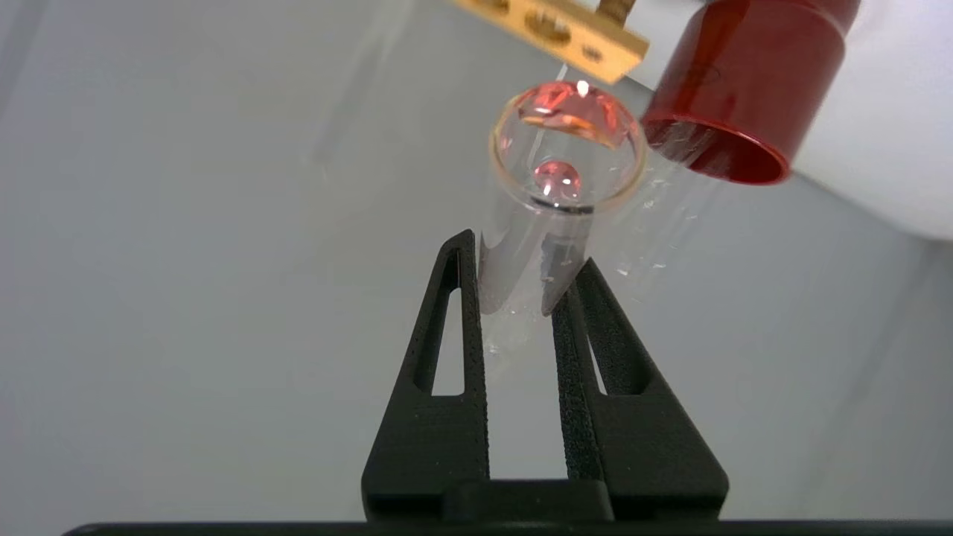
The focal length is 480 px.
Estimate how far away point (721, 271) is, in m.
0.464
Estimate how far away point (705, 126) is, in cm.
28.4
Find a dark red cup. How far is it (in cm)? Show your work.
Position in the image: (736, 97)
Edges: (680, 39), (819, 106)
Apparent span = sqrt((819 - 680)^2 + (106 - 39)^2) = 154 px
Physical span: about 7.4 cm
Distance from the camera = focal length * physical span / apparent span = 480 * 7.4 / 154 = 23.1 cm
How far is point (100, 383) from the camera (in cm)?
41.3
